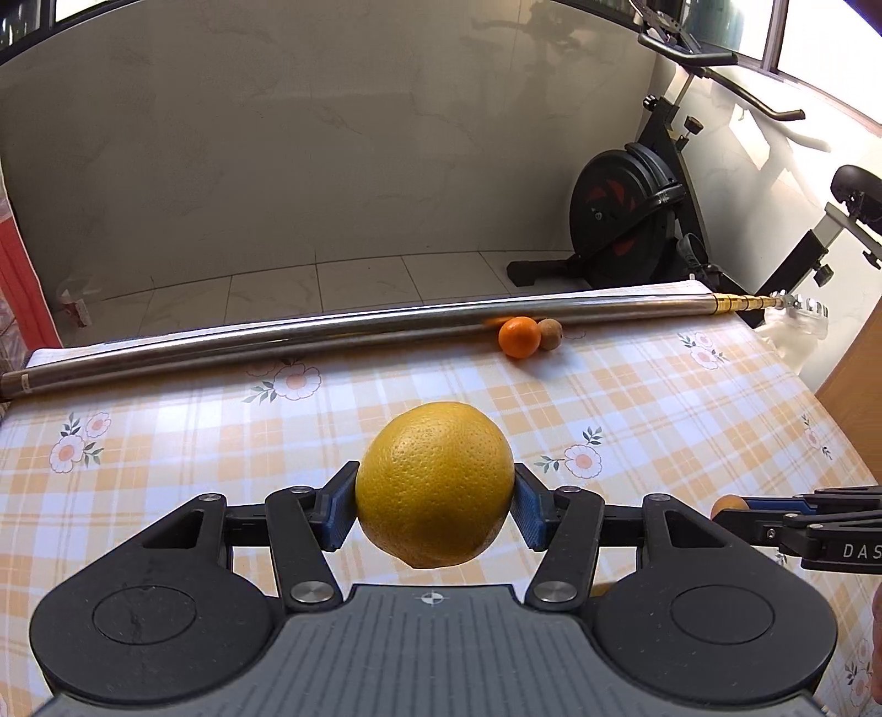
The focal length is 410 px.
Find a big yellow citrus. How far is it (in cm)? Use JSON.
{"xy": [434, 485], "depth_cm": 10.7}
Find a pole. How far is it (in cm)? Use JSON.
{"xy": [331, 333], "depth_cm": 33.3}
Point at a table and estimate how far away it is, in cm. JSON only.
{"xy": [662, 419], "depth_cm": 32.6}
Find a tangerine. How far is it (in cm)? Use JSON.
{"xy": [520, 337], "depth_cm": 34.8}
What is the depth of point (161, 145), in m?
0.876
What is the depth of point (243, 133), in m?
0.957
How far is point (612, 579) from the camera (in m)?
0.223
